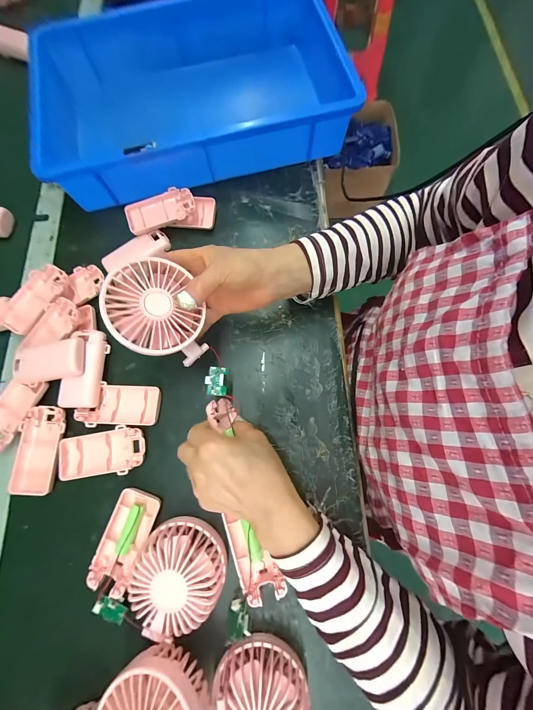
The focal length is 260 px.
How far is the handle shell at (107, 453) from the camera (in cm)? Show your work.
Opposite edges: (58, 457), (145, 449)
Physical size ≈ 10.1 cm
Size in the image = sqrt((145 - 58)^2 + (457 - 449)^2) = 87 px
Distance from the camera = focal length * physical size / size in the image = 260 * 10.1 / 87 = 30.2 cm
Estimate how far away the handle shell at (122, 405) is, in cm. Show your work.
Opposite edges: (74, 410), (159, 410)
Physical size ≈ 10.3 cm
Size in the image = 159 - 74 = 85 px
Distance from the camera = focal length * physical size / size in the image = 260 * 10.3 / 85 = 31.5 cm
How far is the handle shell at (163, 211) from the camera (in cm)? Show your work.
Opposite edges: (127, 224), (193, 197)
Physical size ≈ 10.0 cm
Size in the image = sqrt((193 - 127)^2 + (224 - 197)^2) = 71 px
Distance from the camera = focal length * physical size / size in the image = 260 * 10.0 / 71 = 36.6 cm
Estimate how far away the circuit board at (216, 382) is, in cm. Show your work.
Opposite edges: (216, 366), (216, 397)
Physical size ≈ 3.4 cm
Size in the image = 397 - 366 = 31 px
Distance from the camera = focal length * physical size / size in the image = 260 * 3.4 / 31 = 28.5 cm
